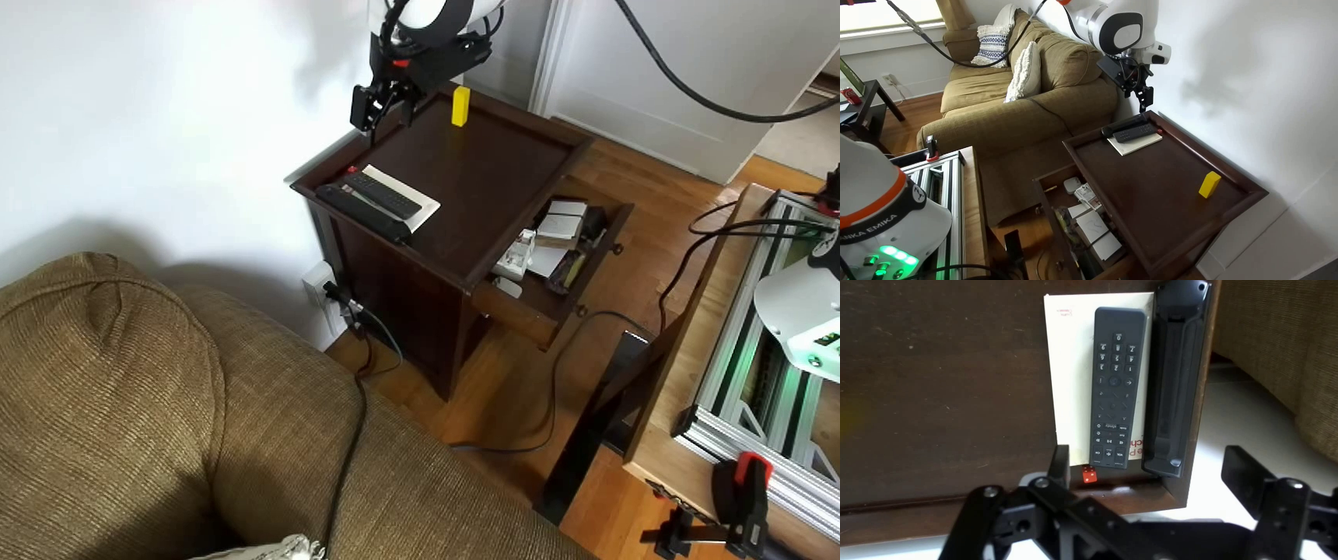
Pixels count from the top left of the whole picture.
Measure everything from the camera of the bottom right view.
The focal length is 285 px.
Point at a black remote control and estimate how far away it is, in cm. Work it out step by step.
Location: (1116, 389)
Opposite edges: (1091, 385), (1137, 390)
Size in the image = sqrt((1137 - 1091)**2 + (390 - 385)**2) = 46 px
Actual size ~ 4.5 cm
Distance from the camera = focal length * actual size / size in the image = 285 * 4.5 / 46 = 27.9 cm
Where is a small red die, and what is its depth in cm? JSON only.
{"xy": [1089, 474], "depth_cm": 34.6}
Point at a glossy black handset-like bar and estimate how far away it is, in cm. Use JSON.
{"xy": [1174, 377], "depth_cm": 27.3}
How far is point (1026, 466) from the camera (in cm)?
34.8
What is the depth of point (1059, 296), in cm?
26.5
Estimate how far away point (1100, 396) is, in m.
0.29
